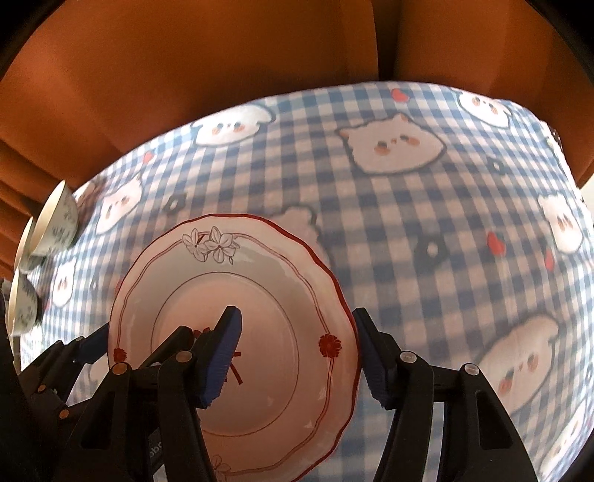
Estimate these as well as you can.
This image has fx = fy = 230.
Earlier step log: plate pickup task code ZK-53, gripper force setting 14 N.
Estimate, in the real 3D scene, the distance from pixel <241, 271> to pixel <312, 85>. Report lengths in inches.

about 9.4 in

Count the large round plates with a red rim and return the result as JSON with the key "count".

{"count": 1}

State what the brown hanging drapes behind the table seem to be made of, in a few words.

Fabric

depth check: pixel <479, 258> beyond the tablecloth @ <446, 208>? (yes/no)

no

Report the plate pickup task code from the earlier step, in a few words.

ZK-53

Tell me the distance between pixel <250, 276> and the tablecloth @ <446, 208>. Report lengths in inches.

about 6.1 in

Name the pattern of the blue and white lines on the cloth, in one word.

Gingham

